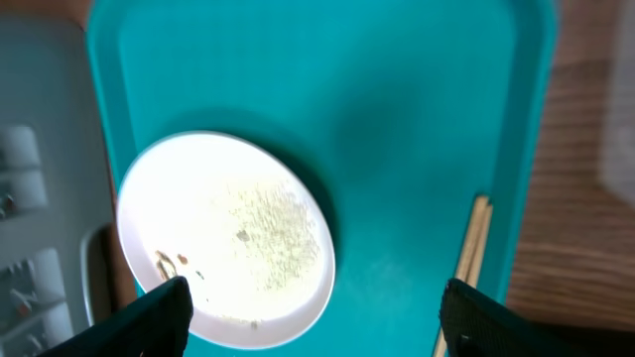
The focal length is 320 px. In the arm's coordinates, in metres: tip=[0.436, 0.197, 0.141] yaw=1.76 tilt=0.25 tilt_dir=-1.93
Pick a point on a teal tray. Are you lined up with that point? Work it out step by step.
Teal tray: pixel (382, 89)
Going straight down, the gripper lands at: (358, 167)
Gap right in the image ≈ 0.013 m
Gap up in the image ≈ 0.054 m
Image right, in the arm's axes = (cos(yaw), sin(yaw)) = (cos(1.76), sin(1.76)) = (-0.188, 0.982)
Image up, in the arm's axes = (-sin(yaw), cos(yaw)) = (-0.982, -0.188)
Move = gap right × image right + gap up × image up = 0.013 × (-0.188, 0.982) + 0.054 × (-0.982, -0.188) = (-0.055, 0.003) m
Goal = tip + move = (0.436, 0.197) + (-0.055, 0.003) = (0.381, 0.200) m
Distance to move = √((-0.055)² + 0.003²) = 0.055 m
Lined up (within 0.02 m)? 0.055 ≥ 0.02, so no
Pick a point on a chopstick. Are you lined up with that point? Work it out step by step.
Chopstick: pixel (470, 261)
Going straight down, the gripper lands at: (358, 167)
Gap right in the image ≈ 0.083 m
Gap up in the image ≈ -0.062 m
Image right, in the arm's axes = (cos(yaw), sin(yaw)) = (cos(1.76), sin(1.76)) = (-0.188, 0.982)
Image up, in the arm's axes = (-sin(yaw), cos(yaw)) = (-0.982, -0.188)
Move = gap right × image right + gap up × image up = 0.083 × (-0.188, 0.982) + (-0.062) × (-0.982, -0.188) = (0.045, 0.093) m
Goal = tip + move = (0.436, 0.197) + (0.045, 0.093) = (0.481, 0.290) m
Distance to move = √(0.045² + 0.093²) = 0.103 m
Lined up (within 0.02 m)? 0.103 ≥ 0.02, so no
